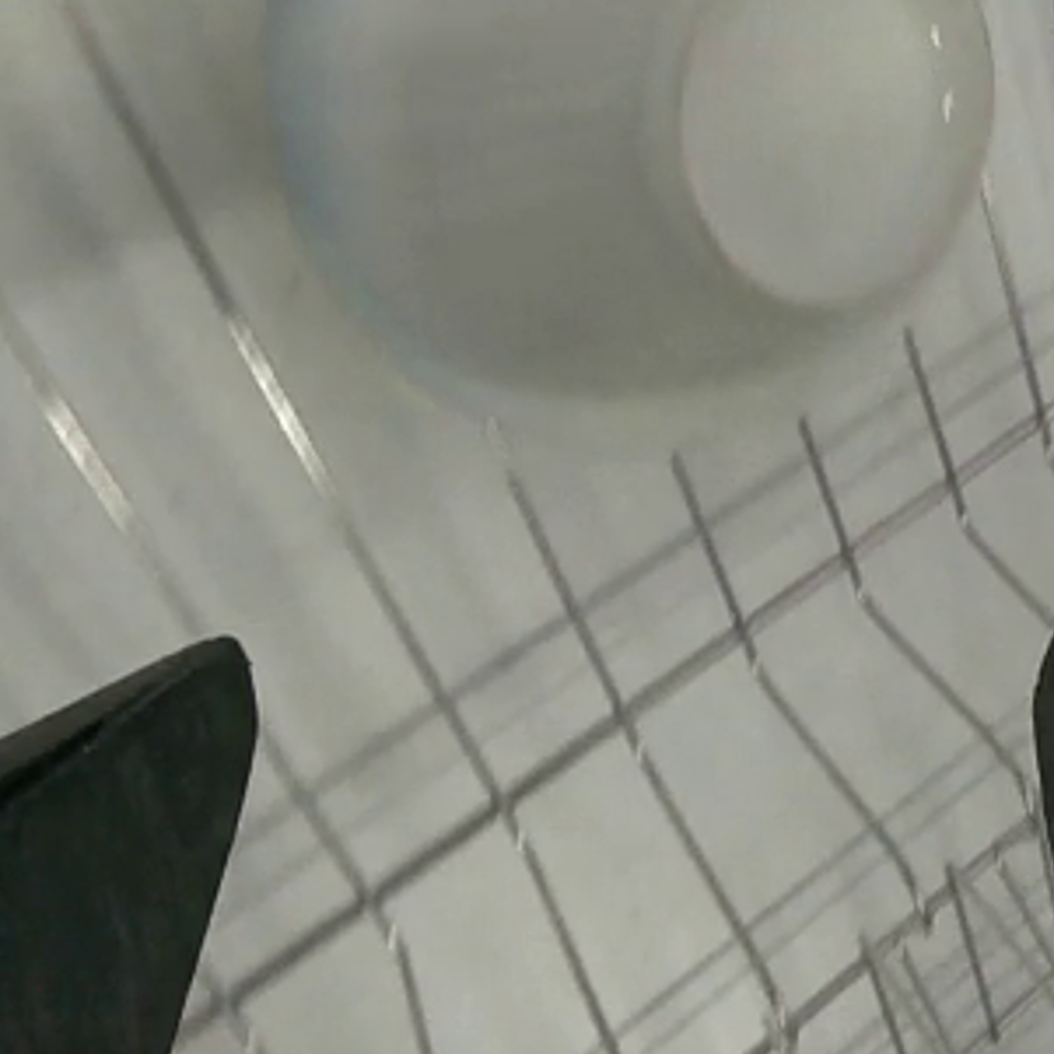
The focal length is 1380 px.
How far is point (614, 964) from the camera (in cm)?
32.8
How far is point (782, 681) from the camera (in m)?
0.332
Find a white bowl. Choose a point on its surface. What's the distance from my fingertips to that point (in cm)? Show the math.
Where the fingertips would meet: at (636, 679), depth ≈ 14.9 cm
White bowl: at (625, 78), depth ≈ 16.6 cm
Ahead = object depth - fingertip depth = 16.6 - 14.9 = 1.7 cm
Right of the fingertips ≈ -0.2 cm
Down from the fingertips ≈ -7.0 cm
Distance = sqrt(ahead^2 + right^2 + down^2) = sqrt(1.7^2 + (-0.2)^2 + (-7.0)^2) = 7.2 cm
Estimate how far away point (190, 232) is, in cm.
22.8
